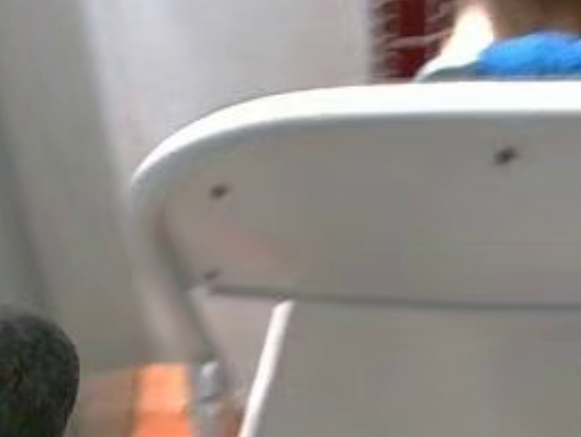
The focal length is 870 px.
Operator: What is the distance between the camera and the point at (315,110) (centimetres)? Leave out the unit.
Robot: 39.7
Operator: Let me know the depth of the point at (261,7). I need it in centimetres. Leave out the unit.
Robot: 97.9
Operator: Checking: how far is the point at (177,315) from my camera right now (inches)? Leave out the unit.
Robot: 22.3
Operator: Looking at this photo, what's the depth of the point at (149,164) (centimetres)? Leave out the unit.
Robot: 44.5
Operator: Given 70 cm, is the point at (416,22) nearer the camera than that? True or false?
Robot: False.
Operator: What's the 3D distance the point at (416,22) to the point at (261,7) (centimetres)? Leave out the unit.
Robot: 17.0
